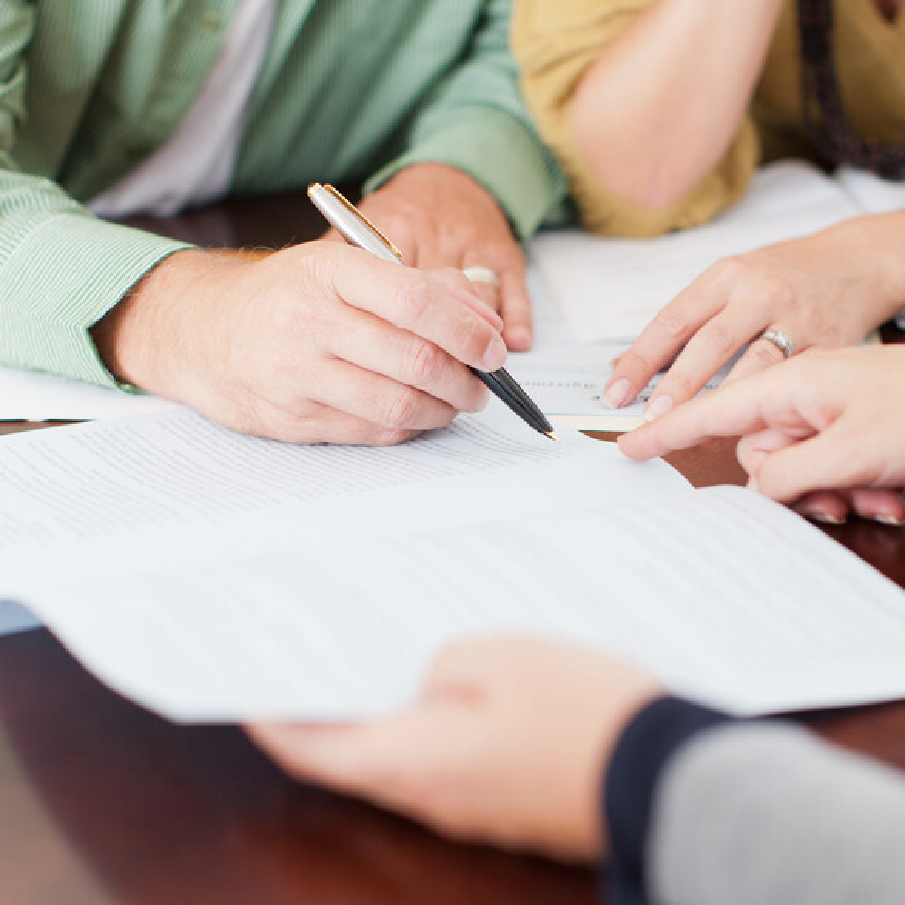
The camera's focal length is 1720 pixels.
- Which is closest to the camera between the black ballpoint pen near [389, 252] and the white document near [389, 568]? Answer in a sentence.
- The white document sits closer.
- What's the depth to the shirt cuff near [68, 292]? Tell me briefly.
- Roughly 74.3 cm.
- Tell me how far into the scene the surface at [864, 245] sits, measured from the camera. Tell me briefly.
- Around 82.1 cm.
